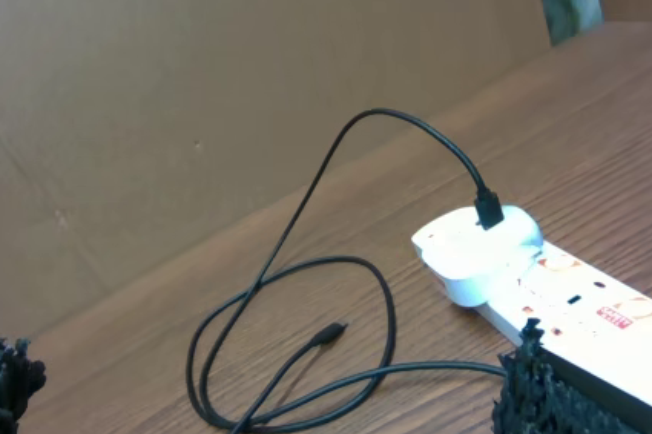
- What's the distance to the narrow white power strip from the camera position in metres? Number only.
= 0.301
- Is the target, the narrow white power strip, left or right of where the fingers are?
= right
